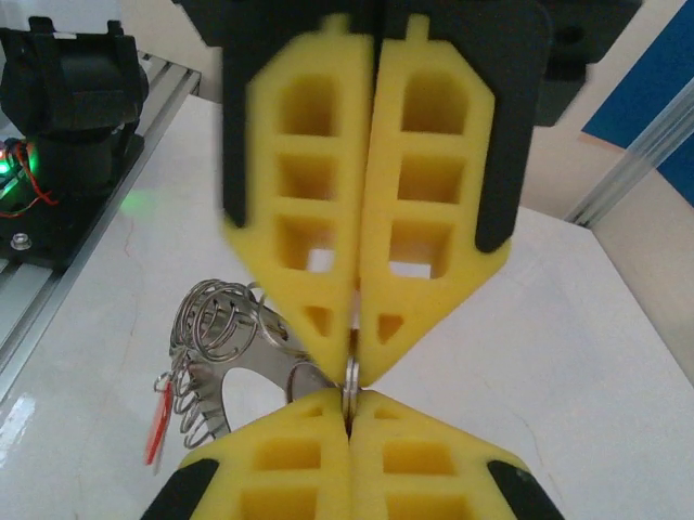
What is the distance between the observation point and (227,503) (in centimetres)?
5.5

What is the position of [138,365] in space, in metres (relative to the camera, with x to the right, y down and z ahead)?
(-0.148, 0.075, 0.303)

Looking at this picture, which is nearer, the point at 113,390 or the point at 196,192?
the point at 113,390

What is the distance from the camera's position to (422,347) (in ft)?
1.36

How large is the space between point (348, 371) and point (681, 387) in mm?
627

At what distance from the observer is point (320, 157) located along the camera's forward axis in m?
0.07

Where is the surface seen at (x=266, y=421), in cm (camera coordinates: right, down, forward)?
(-1.4, 2.9, 7.6)

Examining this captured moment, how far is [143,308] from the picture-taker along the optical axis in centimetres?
33.5

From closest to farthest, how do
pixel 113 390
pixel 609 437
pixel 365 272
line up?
pixel 365 272
pixel 113 390
pixel 609 437

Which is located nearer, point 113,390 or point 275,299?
point 275,299

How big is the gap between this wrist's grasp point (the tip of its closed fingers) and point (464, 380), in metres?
0.34

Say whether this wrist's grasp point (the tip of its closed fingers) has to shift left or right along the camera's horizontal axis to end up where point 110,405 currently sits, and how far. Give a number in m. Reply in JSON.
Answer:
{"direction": "left", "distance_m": 0.156}

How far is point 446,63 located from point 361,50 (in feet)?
0.04

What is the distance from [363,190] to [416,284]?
1.9 centimetres

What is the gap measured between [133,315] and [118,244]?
7.7 cm

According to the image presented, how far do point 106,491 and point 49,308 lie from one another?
14.1 cm

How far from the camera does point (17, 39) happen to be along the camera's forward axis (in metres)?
0.28

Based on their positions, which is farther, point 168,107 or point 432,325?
point 168,107

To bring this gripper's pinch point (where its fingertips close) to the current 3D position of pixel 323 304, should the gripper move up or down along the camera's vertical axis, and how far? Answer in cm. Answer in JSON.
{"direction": "up", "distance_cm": 2.5}

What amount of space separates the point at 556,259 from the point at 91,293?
23.61 inches

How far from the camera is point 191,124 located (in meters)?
0.53

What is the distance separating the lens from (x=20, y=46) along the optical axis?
0.28 metres

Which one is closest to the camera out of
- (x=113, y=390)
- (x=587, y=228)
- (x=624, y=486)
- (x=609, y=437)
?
(x=113, y=390)

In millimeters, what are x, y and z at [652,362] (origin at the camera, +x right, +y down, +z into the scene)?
(393, 131, 540)

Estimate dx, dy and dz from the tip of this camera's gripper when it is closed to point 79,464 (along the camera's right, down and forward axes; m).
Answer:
(-0.159, 0.088, 0.156)

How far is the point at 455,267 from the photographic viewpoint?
2.88 inches

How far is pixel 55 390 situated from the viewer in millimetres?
273
